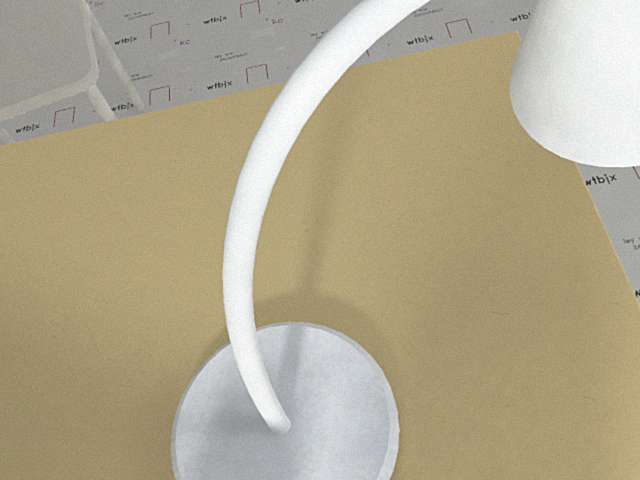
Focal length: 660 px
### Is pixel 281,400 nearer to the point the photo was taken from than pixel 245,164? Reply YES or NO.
NO

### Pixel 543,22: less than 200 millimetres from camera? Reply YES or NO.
NO

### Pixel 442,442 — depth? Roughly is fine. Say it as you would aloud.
four hundred twenty millimetres

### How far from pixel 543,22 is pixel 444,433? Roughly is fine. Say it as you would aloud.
two hundred sixty-one millimetres

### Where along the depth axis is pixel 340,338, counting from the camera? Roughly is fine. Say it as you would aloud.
four hundred fifty millimetres

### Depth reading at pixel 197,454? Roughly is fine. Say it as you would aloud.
four hundred twenty-four millimetres

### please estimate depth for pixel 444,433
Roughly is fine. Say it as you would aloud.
four hundred twenty-two millimetres

